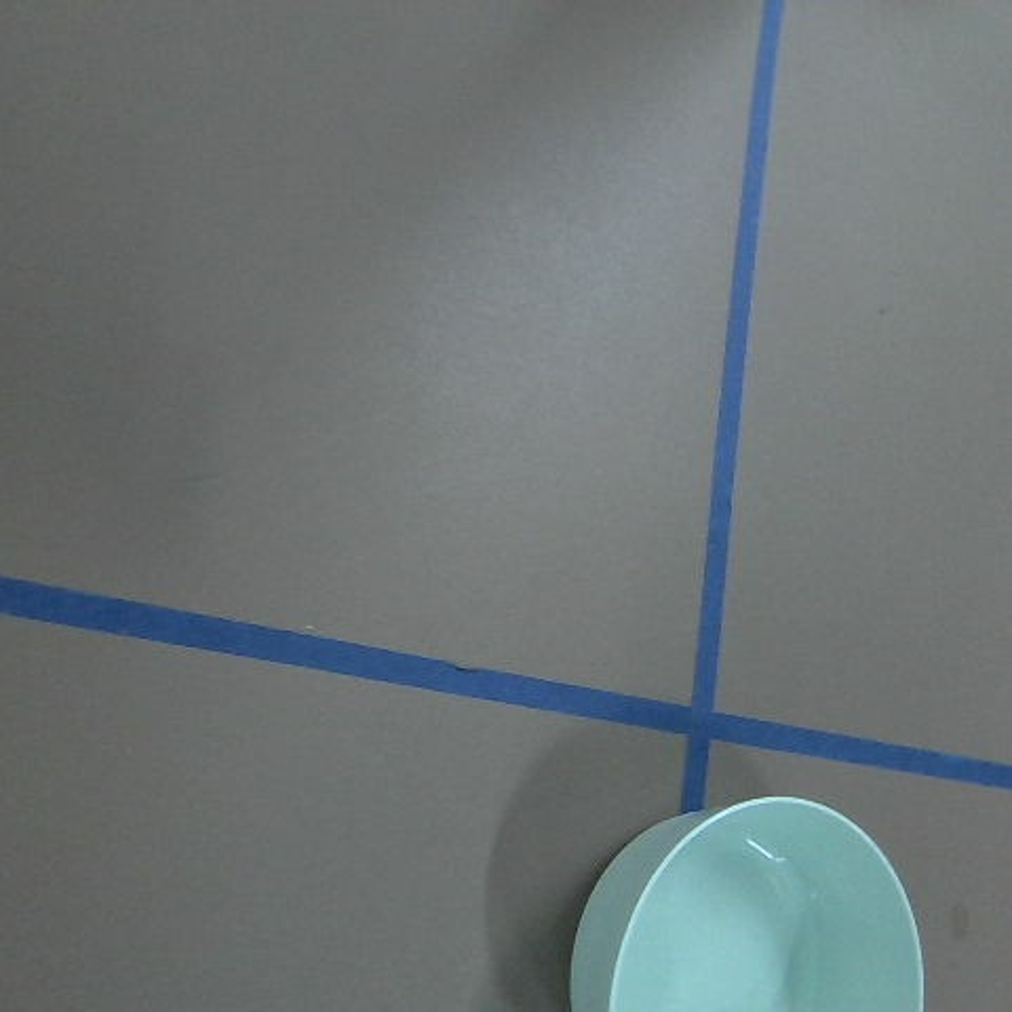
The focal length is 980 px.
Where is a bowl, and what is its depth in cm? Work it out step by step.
Pixel: (764, 905)
Edges: (587, 904), (907, 904)
Size in pixels = 907 - 587 = 320 px
True size ≈ 10.7 cm
Distance from the camera = focal length · true size / size in pixels = 980 · 10.7 / 320 = 32.8 cm
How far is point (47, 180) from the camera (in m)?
0.290
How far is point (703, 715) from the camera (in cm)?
35.4
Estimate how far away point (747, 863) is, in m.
0.344
